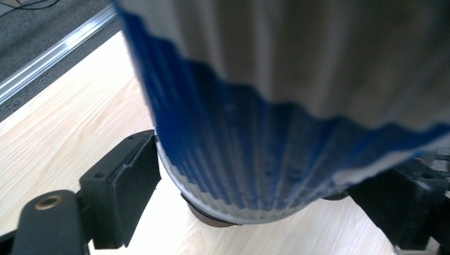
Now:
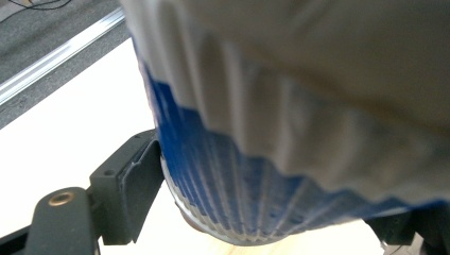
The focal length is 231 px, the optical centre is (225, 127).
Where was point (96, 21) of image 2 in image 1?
[87, 19]
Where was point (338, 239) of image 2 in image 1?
[350, 231]
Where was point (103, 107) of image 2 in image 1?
[96, 104]
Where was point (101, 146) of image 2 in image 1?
[95, 144]
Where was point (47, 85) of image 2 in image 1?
[40, 87]
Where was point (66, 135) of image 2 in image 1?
[57, 135]
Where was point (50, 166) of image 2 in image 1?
[42, 168]
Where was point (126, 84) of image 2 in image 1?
[119, 78]
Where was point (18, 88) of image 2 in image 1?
[11, 92]
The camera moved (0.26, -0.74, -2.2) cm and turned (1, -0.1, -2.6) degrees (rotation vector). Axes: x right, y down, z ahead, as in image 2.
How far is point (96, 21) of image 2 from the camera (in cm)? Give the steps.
In image 1: (87, 19)
Lens distortion: small
With the camera's turn undone = (87, 19) rotated by (-1, 0.1, 2.6) degrees = (94, 18)
Shift in y = 18 - 21 = -3 px, too small to triangulate
Estimated depth: about 128.2 cm
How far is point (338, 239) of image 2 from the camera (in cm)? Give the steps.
In image 1: (350, 231)
Lens distortion: small
With the camera's turn undone = (350, 231) rotated by (-1, 0.1, 2.6) degrees = (347, 242)
Shift in x = 347 - 338 = 9 px, too small to triangulate
Estimated depth: about 36.1 cm
